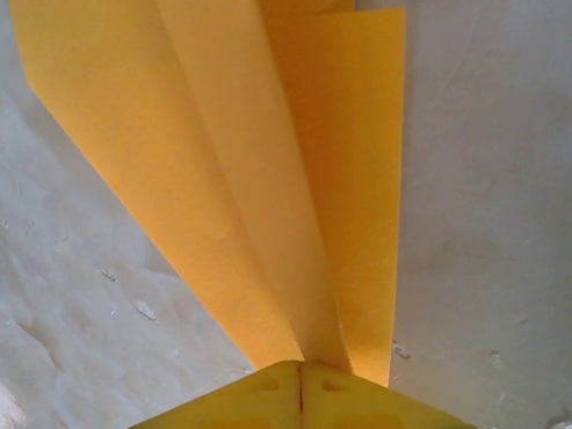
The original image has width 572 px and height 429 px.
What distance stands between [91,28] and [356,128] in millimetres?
74

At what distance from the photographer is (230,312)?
10.8cm

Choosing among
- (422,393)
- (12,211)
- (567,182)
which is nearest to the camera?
(567,182)

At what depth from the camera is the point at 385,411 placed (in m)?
0.070

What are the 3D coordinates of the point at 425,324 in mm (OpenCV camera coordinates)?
(25, 20, 82)

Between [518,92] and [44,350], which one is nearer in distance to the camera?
[518,92]

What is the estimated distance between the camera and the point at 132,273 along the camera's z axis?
0.409 ft

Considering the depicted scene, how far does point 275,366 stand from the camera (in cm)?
8.6

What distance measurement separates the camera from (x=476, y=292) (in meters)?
0.076

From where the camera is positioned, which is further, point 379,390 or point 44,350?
point 44,350

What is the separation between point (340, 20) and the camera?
0.076 meters

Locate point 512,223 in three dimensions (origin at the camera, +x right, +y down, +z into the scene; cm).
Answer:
(3.6, 0.1, 7.1)

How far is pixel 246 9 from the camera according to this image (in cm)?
8.4

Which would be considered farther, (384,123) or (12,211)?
(12,211)

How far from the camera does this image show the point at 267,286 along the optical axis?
0.099 m

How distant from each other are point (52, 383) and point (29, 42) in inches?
4.54

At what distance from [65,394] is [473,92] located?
16.3cm

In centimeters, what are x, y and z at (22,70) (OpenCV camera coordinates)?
(-7.5, -4.1, 13.0)

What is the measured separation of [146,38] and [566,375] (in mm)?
104

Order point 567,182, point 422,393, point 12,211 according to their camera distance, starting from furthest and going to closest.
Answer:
point 12,211 → point 422,393 → point 567,182

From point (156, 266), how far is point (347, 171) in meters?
0.061

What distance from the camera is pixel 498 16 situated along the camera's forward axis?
0.213ft

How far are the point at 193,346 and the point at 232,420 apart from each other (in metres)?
0.050
